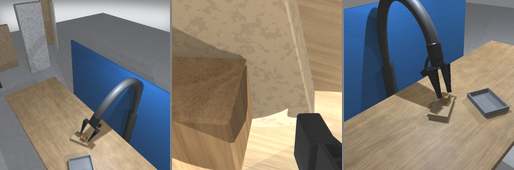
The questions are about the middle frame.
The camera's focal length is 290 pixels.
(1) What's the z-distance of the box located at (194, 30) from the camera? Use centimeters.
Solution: 11.7cm.
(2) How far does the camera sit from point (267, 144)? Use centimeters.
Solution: 20.7cm.
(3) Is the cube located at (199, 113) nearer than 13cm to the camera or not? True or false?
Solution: True.
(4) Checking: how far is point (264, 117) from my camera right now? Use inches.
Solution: 5.8in.
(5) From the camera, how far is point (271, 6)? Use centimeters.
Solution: 10.5cm.
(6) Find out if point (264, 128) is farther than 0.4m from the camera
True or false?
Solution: False.
